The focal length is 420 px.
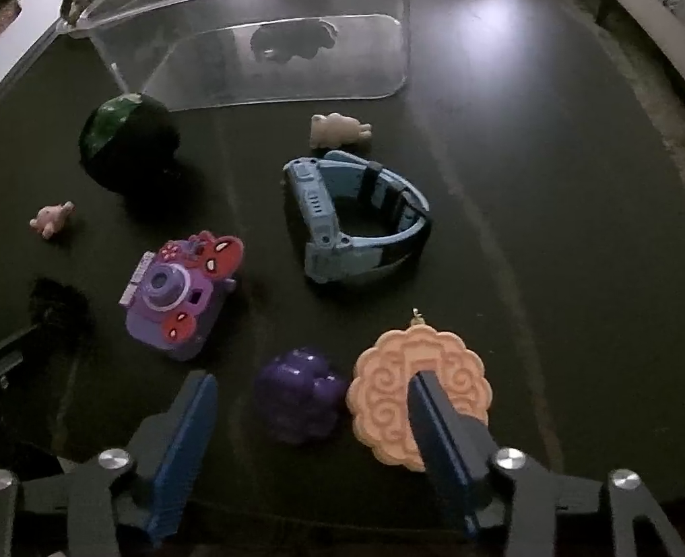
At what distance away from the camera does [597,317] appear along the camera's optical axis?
174 mm

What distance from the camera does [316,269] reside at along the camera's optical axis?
0.18m

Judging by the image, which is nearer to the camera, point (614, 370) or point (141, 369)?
point (614, 370)

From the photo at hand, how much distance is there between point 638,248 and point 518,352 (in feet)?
0.33

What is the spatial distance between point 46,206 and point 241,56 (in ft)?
0.60

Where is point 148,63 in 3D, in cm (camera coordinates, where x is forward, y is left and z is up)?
(23.8, 13.4, 15.1)

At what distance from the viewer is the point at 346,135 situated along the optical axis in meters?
0.23

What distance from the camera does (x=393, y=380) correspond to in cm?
15.5

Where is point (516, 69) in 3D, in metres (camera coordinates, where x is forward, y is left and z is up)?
(0.267, -0.136, 0.158)

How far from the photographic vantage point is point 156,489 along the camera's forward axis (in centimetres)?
6.6

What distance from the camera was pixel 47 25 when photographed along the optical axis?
1116 mm

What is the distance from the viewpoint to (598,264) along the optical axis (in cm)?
18.6

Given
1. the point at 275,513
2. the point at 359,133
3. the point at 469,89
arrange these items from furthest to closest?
1. the point at 469,89
2. the point at 359,133
3. the point at 275,513

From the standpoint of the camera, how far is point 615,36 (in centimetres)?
95.0

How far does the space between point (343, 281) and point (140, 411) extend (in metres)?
0.12

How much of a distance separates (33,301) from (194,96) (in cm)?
18.3

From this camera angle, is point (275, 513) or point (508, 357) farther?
point (508, 357)

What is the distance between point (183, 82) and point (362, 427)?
9.98 inches

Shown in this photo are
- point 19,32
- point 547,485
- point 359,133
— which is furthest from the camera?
point 19,32

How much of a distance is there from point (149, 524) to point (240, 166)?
0.22 meters

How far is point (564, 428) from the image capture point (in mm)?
153

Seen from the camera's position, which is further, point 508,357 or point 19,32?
point 19,32

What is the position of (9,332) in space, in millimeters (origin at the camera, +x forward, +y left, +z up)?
(202, 214, -37)
